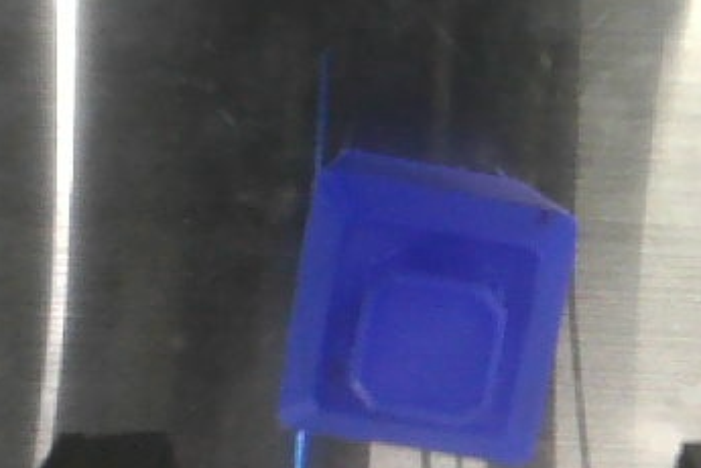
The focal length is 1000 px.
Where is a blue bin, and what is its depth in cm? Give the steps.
Position in the image: (435, 273)
Endpoints: (296, 285), (557, 330)
Apparent span = sqrt((557 - 296)**2 + (330 - 285)**2) = 265 px
Real span ~ 4.6 cm
Distance from the camera = focal length * real span / apparent span = 1000 * 4.6 / 265 = 17.4 cm
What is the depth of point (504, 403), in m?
0.172
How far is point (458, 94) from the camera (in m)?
0.234
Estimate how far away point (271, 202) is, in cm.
23.4
